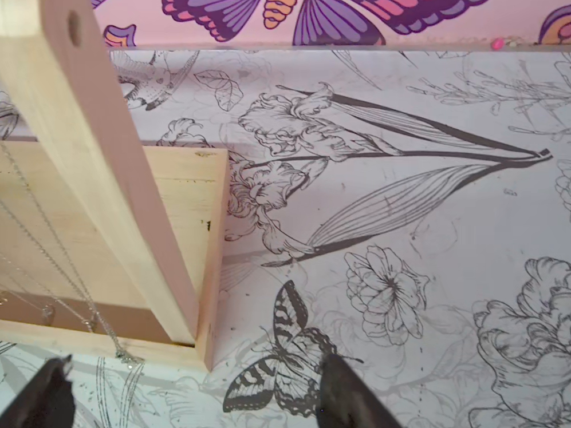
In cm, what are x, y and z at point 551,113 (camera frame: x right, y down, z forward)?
(22.1, -8.6, 39.4)

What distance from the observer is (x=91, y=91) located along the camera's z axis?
0.080 meters

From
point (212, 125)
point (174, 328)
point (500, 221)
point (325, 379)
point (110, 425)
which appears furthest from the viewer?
point (212, 125)

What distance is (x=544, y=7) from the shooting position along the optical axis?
0.431 metres

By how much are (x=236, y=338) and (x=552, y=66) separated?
1.245 ft

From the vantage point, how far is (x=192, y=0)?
403 millimetres

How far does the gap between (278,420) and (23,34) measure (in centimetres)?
25.4

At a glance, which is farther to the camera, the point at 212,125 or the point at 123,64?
the point at 123,64

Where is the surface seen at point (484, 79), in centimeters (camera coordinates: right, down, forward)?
(18.1, -12.2, 41.1)

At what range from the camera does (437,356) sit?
290 mm

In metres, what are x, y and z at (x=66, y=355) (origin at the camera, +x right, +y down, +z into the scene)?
(-0.157, 0.096, 0.262)

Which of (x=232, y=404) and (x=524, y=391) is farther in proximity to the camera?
(x=524, y=391)

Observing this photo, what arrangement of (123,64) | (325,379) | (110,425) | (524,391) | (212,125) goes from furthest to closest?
1. (123,64)
2. (212,125)
3. (524,391)
4. (110,425)
5. (325,379)

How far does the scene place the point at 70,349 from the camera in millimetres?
256

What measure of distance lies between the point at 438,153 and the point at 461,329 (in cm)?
13.7

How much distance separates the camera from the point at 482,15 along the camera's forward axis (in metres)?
0.436

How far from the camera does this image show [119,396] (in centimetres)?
25.6

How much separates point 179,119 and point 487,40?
0.339 m

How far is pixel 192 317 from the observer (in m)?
0.223

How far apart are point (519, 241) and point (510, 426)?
0.118 m

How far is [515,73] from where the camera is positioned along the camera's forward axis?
415mm

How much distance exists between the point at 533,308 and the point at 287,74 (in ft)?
0.867

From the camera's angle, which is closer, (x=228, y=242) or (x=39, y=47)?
(x=39, y=47)
